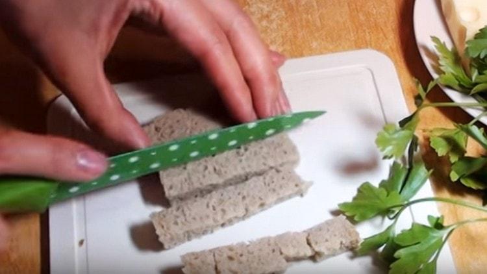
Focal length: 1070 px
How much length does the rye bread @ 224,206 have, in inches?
About 3.7 in.
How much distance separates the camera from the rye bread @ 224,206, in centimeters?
About 64.8 cm.
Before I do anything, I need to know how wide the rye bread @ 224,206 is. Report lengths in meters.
About 0.022 m.
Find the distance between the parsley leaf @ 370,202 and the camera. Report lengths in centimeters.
About 64.1 cm.
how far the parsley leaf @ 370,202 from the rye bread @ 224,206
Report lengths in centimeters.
About 8.8 cm.
